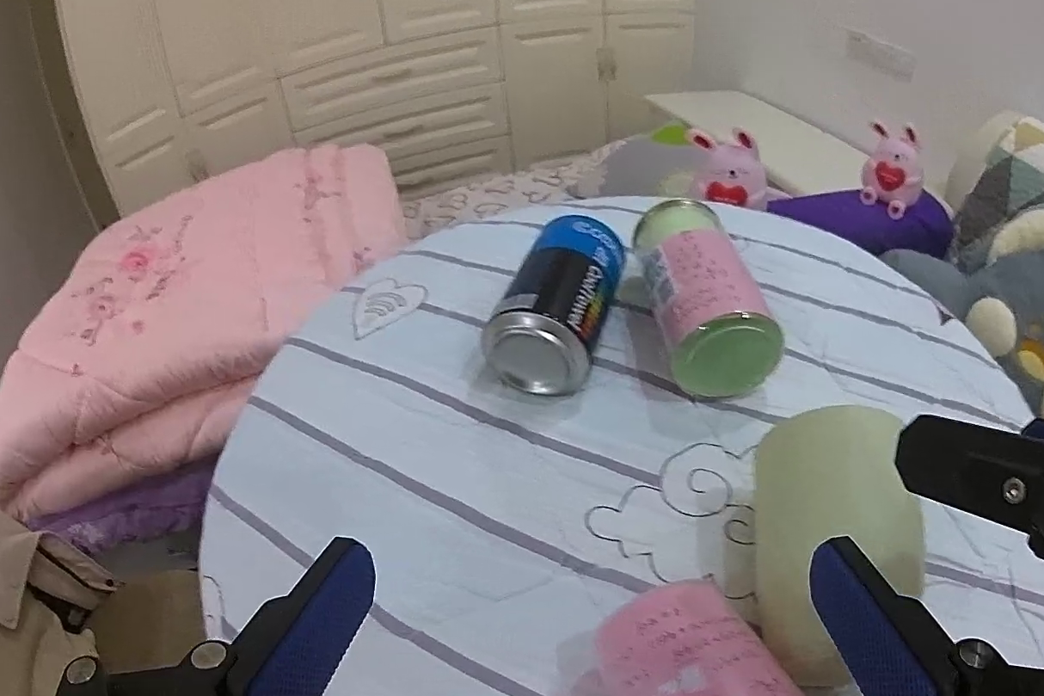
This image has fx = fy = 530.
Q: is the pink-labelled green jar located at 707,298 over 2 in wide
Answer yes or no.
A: Yes
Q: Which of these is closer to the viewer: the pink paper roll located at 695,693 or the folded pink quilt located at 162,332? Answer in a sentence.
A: The closer one is the pink paper roll.
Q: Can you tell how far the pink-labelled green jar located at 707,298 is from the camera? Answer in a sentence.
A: I'd say 10.8 in.
